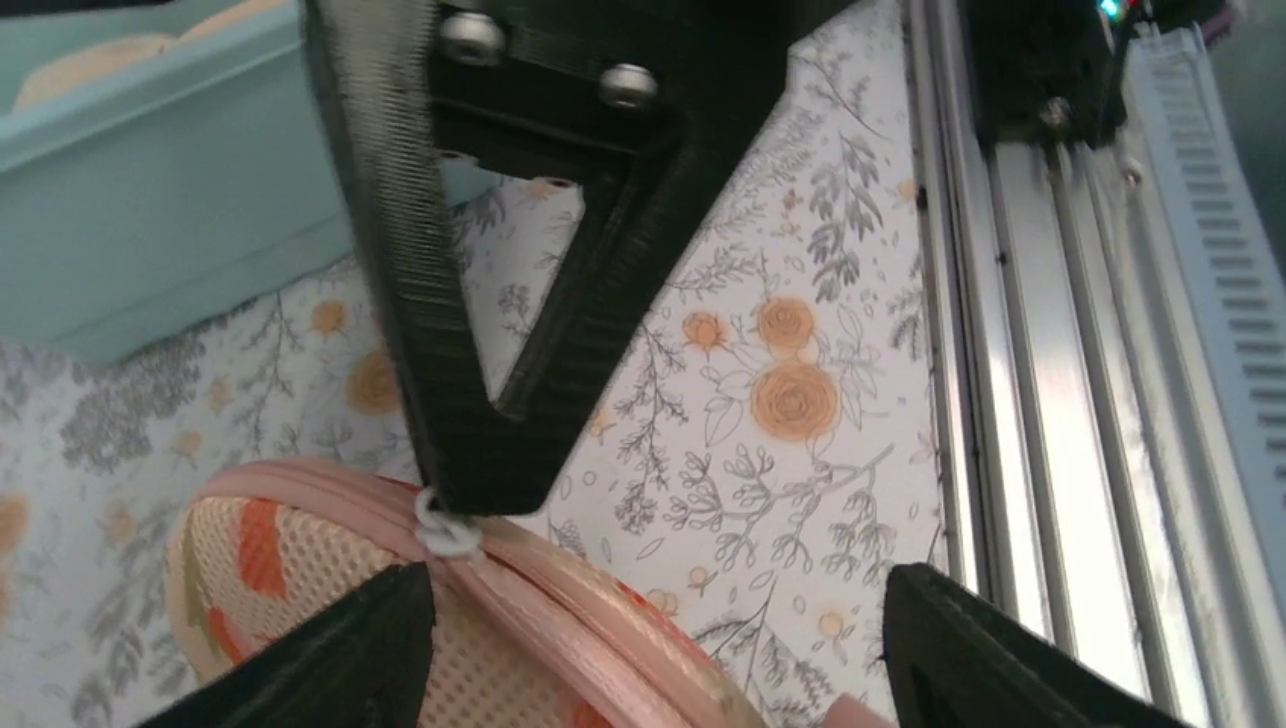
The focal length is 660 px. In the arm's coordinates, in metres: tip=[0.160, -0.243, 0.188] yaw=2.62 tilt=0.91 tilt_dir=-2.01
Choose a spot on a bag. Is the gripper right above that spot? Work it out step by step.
Bag: pixel (560, 652)
Going straight down, the gripper lands at: (662, 603)
Error right in the picture ≈ -0.014 m
Error up in the picture ≈ -0.007 m
Picture right, in the arm's axes = (cos(yaw), sin(yaw)) = (cos(2.62), sin(2.62)) = (-0.867, 0.498)
Picture up, in the arm's axes = (-sin(yaw), cos(yaw)) = (-0.498, -0.867)
Move = error right * picture right + error up * picture up = -0.014 * (-0.867, 0.498) + (-0.007) * (-0.498, -0.867) = (0.016, -0.001) m
New position = tip + move = (0.160, -0.243) + (0.016, -0.001) = (0.176, -0.244) m
Length of the move = sqrt(0.016^2 + (-0.001)^2) = 0.016 m
Lined up (within 0.02 m)? 0.016 < 0.02, so yes
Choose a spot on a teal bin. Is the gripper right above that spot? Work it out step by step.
Teal bin: pixel (172, 208)
Going straight down, the gripper lands at: (662, 603)
Error right in the picture ≈ -0.221 m
Error up in the picture ≈ 0.178 m
Picture right, in the arm's axes = (cos(yaw), sin(yaw)) = (cos(2.62), sin(2.62)) = (-0.867, 0.498)
Picture up, in the arm's axes = (-sin(yaw), cos(yaw)) = (-0.498, -0.867)
Move = error right * picture right + error up * picture up = -0.221 * (-0.867, 0.498) + 0.178 * (-0.498, -0.867) = (0.103, -0.264) m
New position = tip + move = (0.160, -0.243) + (0.103, -0.264) = (0.263, -0.507) m
Length of the move = sqrt(0.103^2 + (-0.264)^2) = 0.283 m
Lined up (within 0.02 m)? 0.283 >= 0.02, so no
